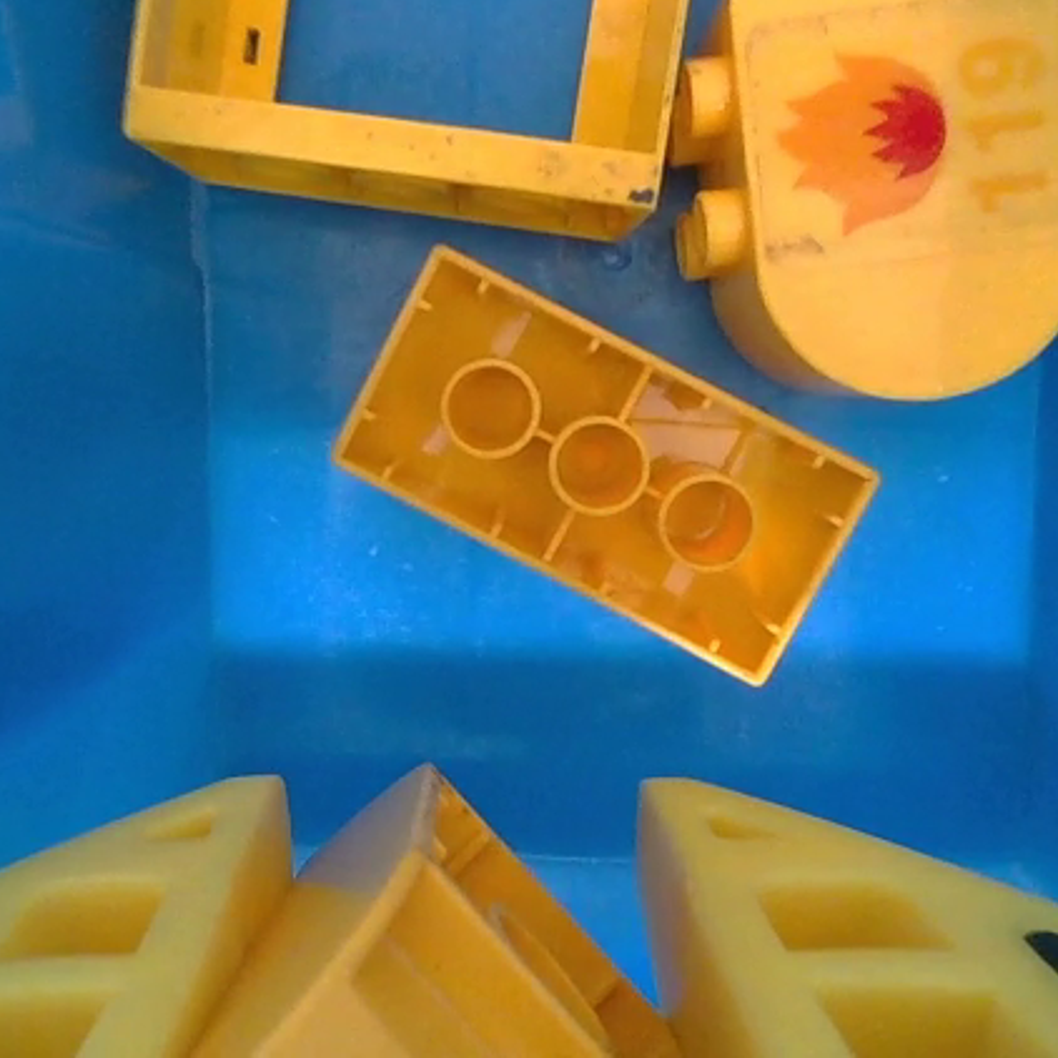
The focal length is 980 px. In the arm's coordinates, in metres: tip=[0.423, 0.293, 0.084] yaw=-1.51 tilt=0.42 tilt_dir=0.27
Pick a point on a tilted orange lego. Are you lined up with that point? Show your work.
Tilted orange lego: at (427, 946)
Spot straight below the gripper: (465, 828)
Error right in the image ≈ 0.000 m
Error up in the image ≈ 0.006 m, after correcting for the viewing angle (in raw pixels, the point is below the landing spot)
Image right, in the arm's axes = (cos(yaw), sin(yaw)) = (cos(-1.51), sin(-1.51)) = (0.061, -0.998)
Image up, in the arm's axes = (-sin(yaw), cos(yaw)) = (0.998, 0.061)
Move = error right × image right + error up × image up = 0.000 × (0.061, -0.998) + 0.006 × (0.998, 0.061) = (0.006, 0.000) m
New position = tip + move = (0.423, 0.293) + (0.006, 0.000) = (0.429, 0.293) m
Distance to move = √(0.006² + 0.000²) = 0.006 m
Lined up (within 0.02 m)? 0.006 < 0.02, so yes
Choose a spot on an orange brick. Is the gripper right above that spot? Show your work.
Orange brick: at (602, 465)
Spot straight below the gripper: (465, 828)
Error right in the image ≈ 0.015 m
Error up in the image ≈ 0.033 m
Image right, in the arm's axes = (cos(yaw), sin(yaw)) = (cos(-1.51), sin(-1.51)) = (0.061, -0.998)
Image up, in the arm's axes = (-sin(yaw), cos(yaw)) = (0.998, 0.061)
Move = error right × image right + error up × image up = 0.015 × (0.061, -0.998) + 0.033 × (0.998, 0.061) = (0.034, -0.013) m
New position = tip + move = (0.423, 0.293) + (0.034, -0.013) = (0.457, 0.280) m
Distance to move = √(0.034² + (-0.013)²) = 0.036 m
Lined up (within 0.02 m)? 0.036 ≥ 0.02, so no
